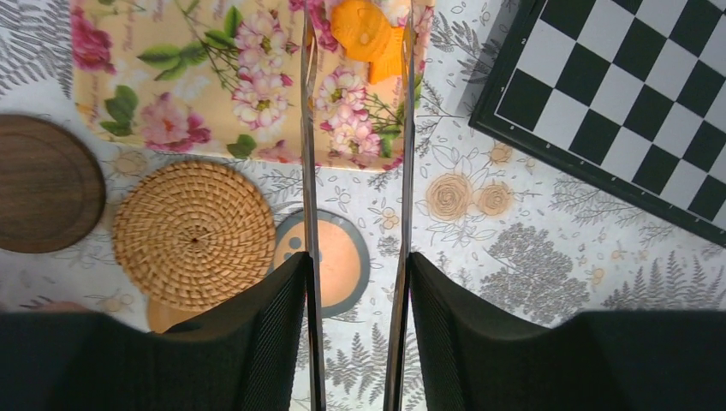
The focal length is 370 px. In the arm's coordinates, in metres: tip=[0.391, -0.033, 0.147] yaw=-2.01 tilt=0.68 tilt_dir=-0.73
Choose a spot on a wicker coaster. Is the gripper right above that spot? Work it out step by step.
Wicker coaster: at (193, 223)
Spot straight below the gripper: (322, 194)
Offset right in the picture ≈ -0.092 m
Offset up in the picture ≈ -0.014 m
Picture right, in the arm's axes = (cos(yaw), sin(yaw)) = (cos(-2.01), sin(-2.01)) = (-0.425, -0.905)
Picture up, in the arm's axes = (-sin(yaw), cos(yaw)) = (0.905, -0.425)
Move = offset right × picture right + offset up × picture up = -0.092 × (-0.425, -0.905) + (-0.014) × (0.905, -0.425) = (0.026, 0.089) m
Target = tip + move = (0.391, -0.033) + (0.026, 0.089) = (0.417, 0.056) m
Distance to move = √(0.026² + 0.089²) = 0.093 m
Lined up (within 0.02 m)? 0.093 ≥ 0.02, so no
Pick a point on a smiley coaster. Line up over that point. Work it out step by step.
Smiley coaster: at (343, 250)
Spot straight below the gripper: (322, 194)
Offset right in the picture ≈ 0.016 m
Offset up in the picture ≈ -0.046 m
Picture right, in the arm's axes = (cos(yaw), sin(yaw)) = (cos(-2.01), sin(-2.01)) = (-0.425, -0.905)
Picture up, in the arm's axes = (-sin(yaw), cos(yaw)) = (0.905, -0.425)
Move = offset right × picture right + offset up × picture up = 0.016 × (-0.425, -0.905) + (-0.046) × (0.905, -0.425) = (-0.048, 0.005) m
Target = tip + move = (0.391, -0.033) + (-0.048, 0.005) = (0.343, -0.028) m
Distance to move = √((-0.048)² + 0.005²) = 0.048 m
Lined up to begin with (within 0.02 m)? 0.048 ≥ 0.02, so no
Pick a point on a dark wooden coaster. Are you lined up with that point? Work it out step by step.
Dark wooden coaster: at (51, 177)
Spot straight below the gripper: (322, 194)
Offset right in the picture ≈ -0.174 m
Offset up in the picture ≈ 0.019 m
Picture right, in the arm's axes = (cos(yaw), sin(yaw)) = (cos(-2.01), sin(-2.01)) = (-0.425, -0.905)
Picture up, in the arm's axes = (-sin(yaw), cos(yaw)) = (0.905, -0.425)
Move = offset right × picture right + offset up × picture up = -0.174 × (-0.425, -0.905) + 0.019 × (0.905, -0.425) = (0.091, 0.149) m
Target = tip + move = (0.391, -0.033) + (0.091, 0.149) = (0.482, 0.116) m
Distance to move = √(0.091² + 0.149²) = 0.175 m
Lined up (within 0.02 m)? 0.175 ≥ 0.02, so no
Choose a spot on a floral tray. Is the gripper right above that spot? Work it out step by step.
Floral tray: at (187, 63)
Spot straight below the gripper: (322, 194)
Offset right in the picture ≈ -0.085 m
Offset up in the picture ≈ 0.090 m
Picture right, in the arm's axes = (cos(yaw), sin(yaw)) = (cos(-2.01), sin(-2.01)) = (-0.425, -0.905)
Picture up, in the arm's axes = (-sin(yaw), cos(yaw)) = (0.905, -0.425)
Move = offset right × picture right + offset up × picture up = -0.085 × (-0.425, -0.905) + 0.090 × (0.905, -0.425) = (0.118, 0.039) m
Target = tip + move = (0.391, -0.033) + (0.118, 0.039) = (0.509, 0.006) m
Distance to move = √(0.118² + 0.039²) = 0.124 m
Lined up (within 0.02 m)? 0.124 ≥ 0.02, so no
